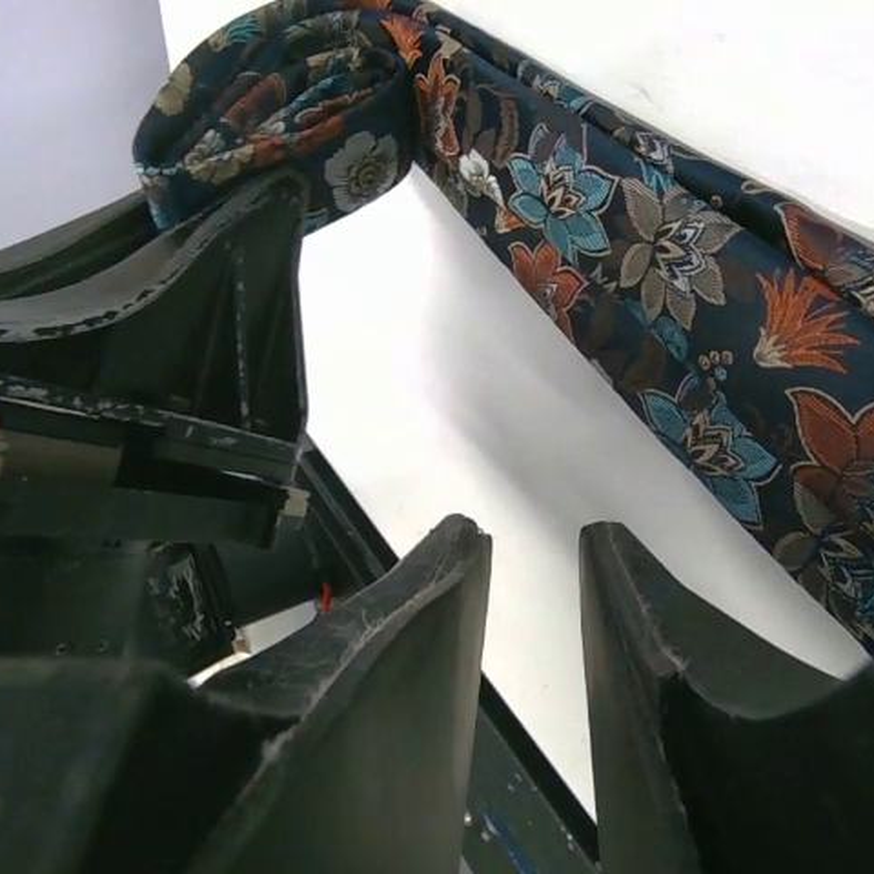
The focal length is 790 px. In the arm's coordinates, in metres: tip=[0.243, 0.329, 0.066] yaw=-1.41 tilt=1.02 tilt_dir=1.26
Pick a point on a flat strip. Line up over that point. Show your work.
Flat strip: at (800, 365)
Going straight down, the gripper lands at: (684, 472)
Offset right in the picture ≈ 0.025 m
Offset up in the picture ≈ 0.033 m
Picture right, in the arm's axes = (cos(yaw), sin(yaw)) = (cos(-1.41), sin(-1.41)) = (0.160, -0.987)
Picture up, in the arm's axes = (-sin(yaw), cos(yaw)) = (0.987, 0.160)
Move = offset right * picture right + offset up * picture up = 0.025 * (0.160, -0.987) + 0.033 * (0.987, 0.160) = (0.037, -0.019) m
Target = tip + move = (0.243, 0.329) + (0.037, -0.019) = (0.280, 0.310) m
Length of the move = sqrt(0.037^2 + (-0.019)^2) = 0.042 m
Lined up before moving (within 0.02 m)? 0.042 >= 0.02, so no
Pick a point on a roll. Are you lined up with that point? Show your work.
Roll: at (272, 101)
Going straight down, the gripper lands at: (684, 472)
Offset right in the picture ≈ -0.126 m
Offset up in the picture ≈ 0.068 m
Picture right, in the arm's axes = (cos(yaw), sin(yaw)) = (cos(-1.41), sin(-1.41)) = (0.160, -0.987)
Picture up, in the arm's axes = (-sin(yaw), cos(yaw)) = (0.987, 0.160)
Move = offset right * picture right + offset up * picture up = -0.126 * (0.160, -0.987) + 0.068 * (0.987, 0.160) = (0.047, 0.135) m
Target = tip + move = (0.243, 0.329) + (0.047, 0.135) = (0.290, 0.464) m
Length of the move = sqrt(0.047^2 + 0.135^2) = 0.143 m
Lined up (within 0.02 m)? 0.143 >= 0.02, so no
